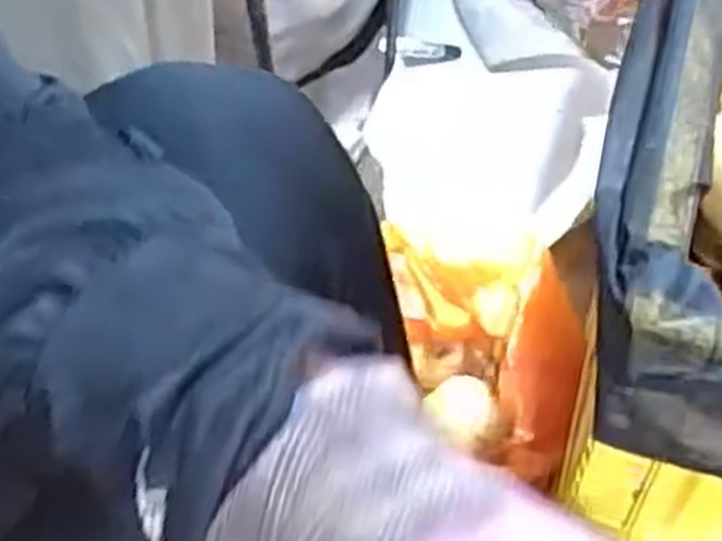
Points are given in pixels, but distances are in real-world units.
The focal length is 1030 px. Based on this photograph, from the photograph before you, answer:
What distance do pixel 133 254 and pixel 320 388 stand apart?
6.4cm

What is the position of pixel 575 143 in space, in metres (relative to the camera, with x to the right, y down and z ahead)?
(0.230, -0.136, 1.078)

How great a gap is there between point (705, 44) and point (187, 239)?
31.7 cm

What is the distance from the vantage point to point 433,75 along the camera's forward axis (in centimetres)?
116.6

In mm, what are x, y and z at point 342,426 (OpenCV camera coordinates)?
(-3, 32, 217)

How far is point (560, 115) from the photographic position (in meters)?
1.08

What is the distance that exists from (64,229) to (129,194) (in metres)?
0.02

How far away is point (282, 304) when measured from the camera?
0.799 ft

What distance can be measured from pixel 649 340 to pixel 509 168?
2.440 ft

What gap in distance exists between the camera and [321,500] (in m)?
0.21

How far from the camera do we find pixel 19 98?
0.30m

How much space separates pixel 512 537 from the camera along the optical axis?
207mm

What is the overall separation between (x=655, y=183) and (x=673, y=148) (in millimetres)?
21

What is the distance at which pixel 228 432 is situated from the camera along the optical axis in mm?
216

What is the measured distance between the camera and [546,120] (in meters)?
1.09

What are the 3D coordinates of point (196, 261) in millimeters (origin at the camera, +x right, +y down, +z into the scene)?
(-40, -3, 257)

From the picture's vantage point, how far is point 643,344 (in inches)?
15.62
